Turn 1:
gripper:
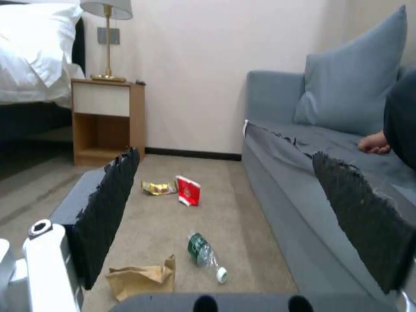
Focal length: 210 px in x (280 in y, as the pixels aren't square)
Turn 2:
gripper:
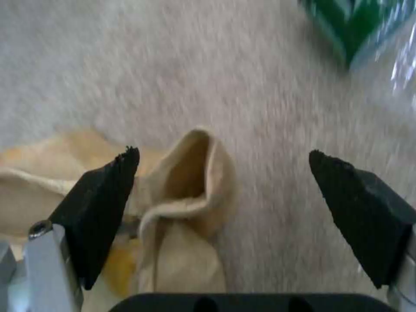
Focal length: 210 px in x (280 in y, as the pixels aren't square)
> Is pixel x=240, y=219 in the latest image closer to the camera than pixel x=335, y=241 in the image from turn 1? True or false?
true
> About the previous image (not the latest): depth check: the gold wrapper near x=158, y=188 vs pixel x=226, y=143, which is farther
pixel x=226, y=143
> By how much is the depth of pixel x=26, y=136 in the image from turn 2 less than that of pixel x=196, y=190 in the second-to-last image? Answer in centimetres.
86.7 cm
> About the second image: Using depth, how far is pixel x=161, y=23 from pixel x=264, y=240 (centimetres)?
17.2 cm
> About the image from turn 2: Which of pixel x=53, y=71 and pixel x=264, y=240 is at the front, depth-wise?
pixel x=264, y=240
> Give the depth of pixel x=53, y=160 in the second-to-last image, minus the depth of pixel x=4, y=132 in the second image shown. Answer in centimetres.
131.7 cm
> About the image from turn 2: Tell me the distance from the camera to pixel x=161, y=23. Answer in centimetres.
20.2 cm
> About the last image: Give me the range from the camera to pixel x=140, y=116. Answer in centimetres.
17.6 cm
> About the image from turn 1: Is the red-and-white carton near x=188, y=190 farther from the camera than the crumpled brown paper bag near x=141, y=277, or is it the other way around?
the red-and-white carton
